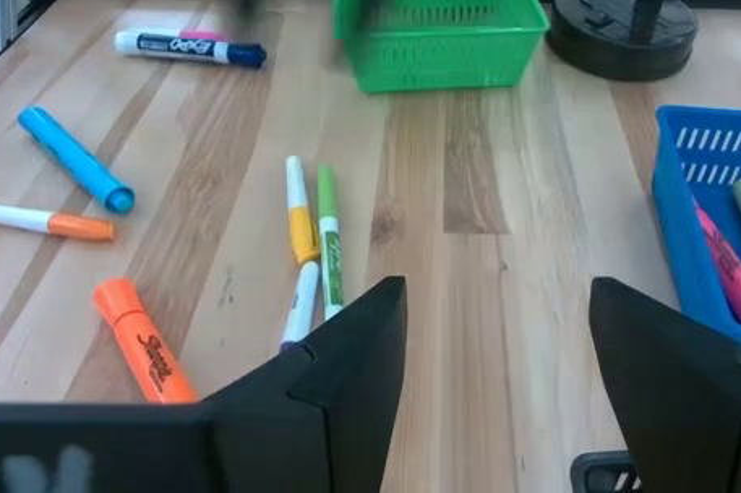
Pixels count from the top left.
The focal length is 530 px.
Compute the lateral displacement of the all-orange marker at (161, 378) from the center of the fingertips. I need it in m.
left 0.140 m
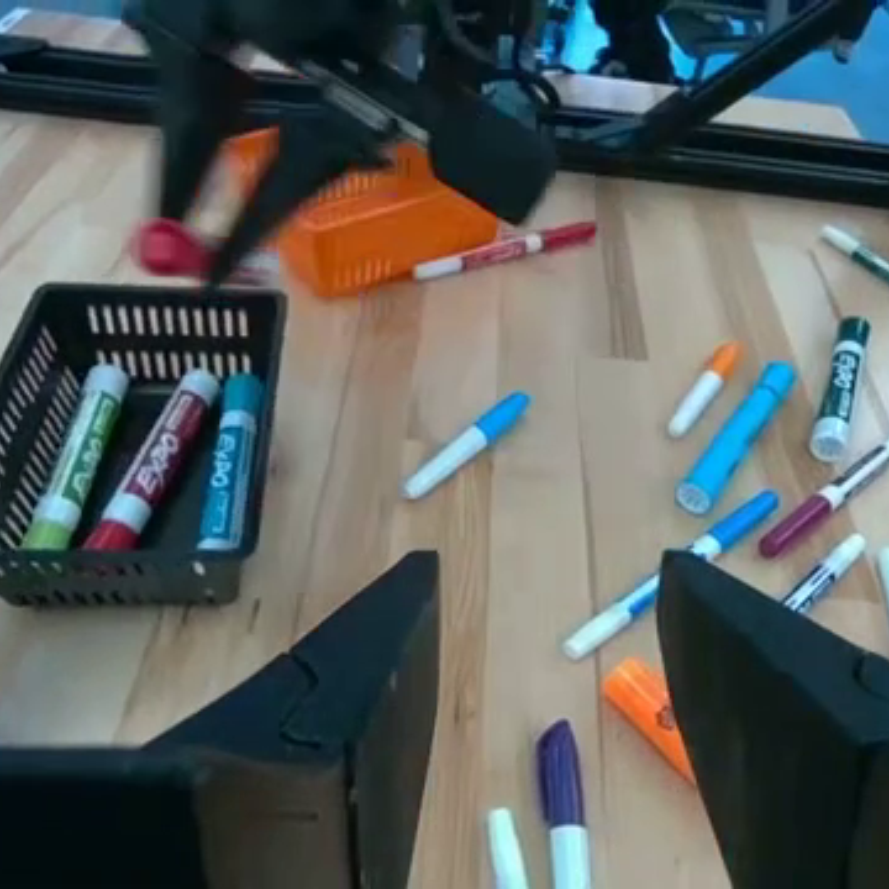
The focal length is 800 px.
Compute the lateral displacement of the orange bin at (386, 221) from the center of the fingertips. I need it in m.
left 0.064 m
